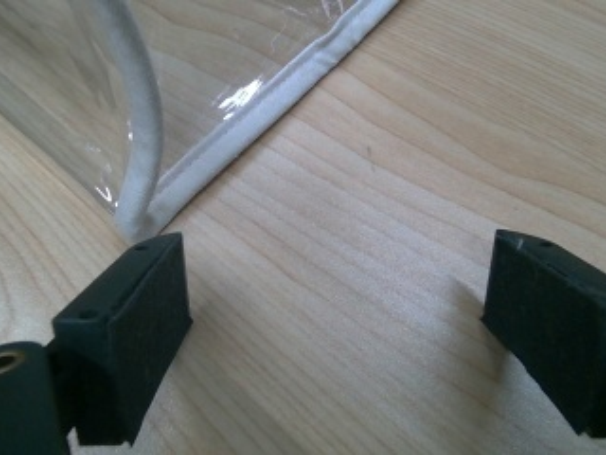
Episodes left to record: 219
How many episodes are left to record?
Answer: There are 219 episodes left to record.
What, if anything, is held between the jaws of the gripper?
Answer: Nothing
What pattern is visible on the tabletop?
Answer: Wood grain
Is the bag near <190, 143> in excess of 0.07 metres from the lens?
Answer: Yes.
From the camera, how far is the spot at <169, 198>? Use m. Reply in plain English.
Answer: Around 0.132 metres.
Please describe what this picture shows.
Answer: Two dark gripper jaws are positioned above a flat surface, with a clear plastic item edged in pale fabric trim lying near the top left.
